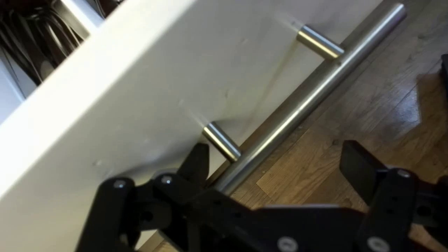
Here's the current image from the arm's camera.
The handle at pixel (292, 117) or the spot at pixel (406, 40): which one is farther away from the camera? spot at pixel (406, 40)
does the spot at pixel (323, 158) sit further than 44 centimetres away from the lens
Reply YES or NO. YES.
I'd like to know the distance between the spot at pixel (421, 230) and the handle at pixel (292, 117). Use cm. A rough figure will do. 96
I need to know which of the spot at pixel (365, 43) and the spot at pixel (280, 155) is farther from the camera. spot at pixel (280, 155)
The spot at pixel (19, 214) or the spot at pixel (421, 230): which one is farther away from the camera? spot at pixel (421, 230)
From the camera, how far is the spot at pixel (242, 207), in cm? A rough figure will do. 9
